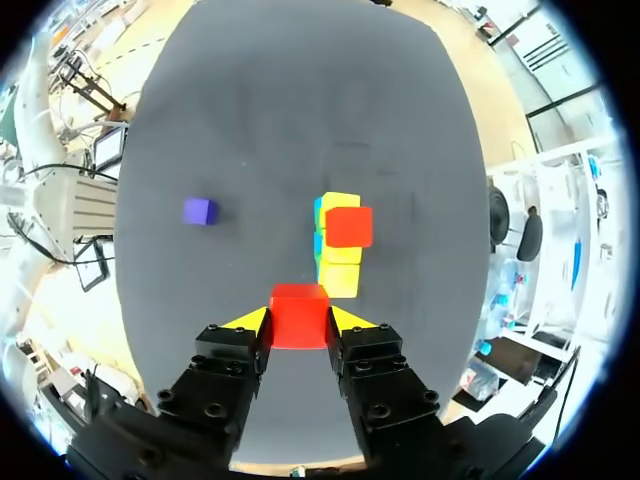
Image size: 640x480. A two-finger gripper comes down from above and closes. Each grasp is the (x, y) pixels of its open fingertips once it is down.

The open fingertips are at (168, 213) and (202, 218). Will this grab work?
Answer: No

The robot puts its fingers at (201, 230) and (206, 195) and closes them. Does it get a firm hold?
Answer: Yes

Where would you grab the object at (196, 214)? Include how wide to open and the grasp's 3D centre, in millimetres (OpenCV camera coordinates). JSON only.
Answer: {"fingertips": [[199, 230], [209, 195]], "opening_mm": 45, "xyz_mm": [-128, -25, 244]}

